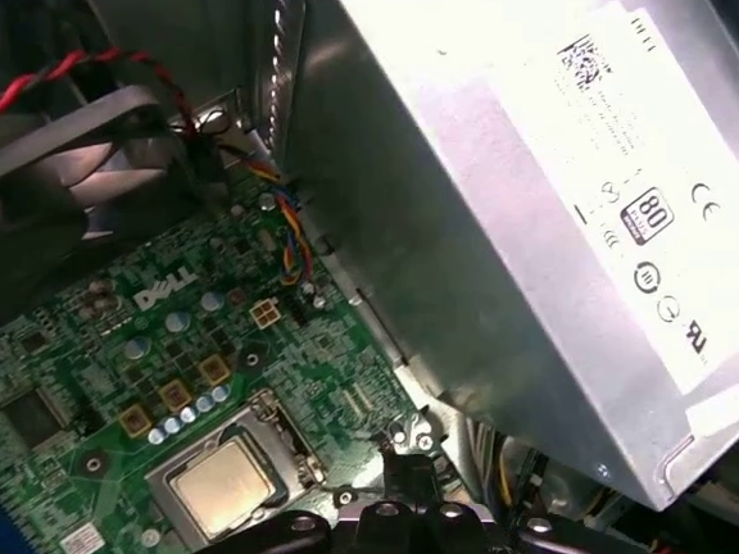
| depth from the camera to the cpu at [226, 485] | 213 mm. |
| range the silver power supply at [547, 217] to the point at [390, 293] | 99 mm. |
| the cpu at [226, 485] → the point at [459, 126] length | 181 mm. |
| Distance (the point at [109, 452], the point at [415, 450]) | 131 mm. |
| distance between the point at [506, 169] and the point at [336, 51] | 45 mm. |
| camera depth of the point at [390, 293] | 194 mm. |
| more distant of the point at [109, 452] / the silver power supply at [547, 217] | The point at [109, 452]. |
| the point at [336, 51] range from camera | 110 mm. |
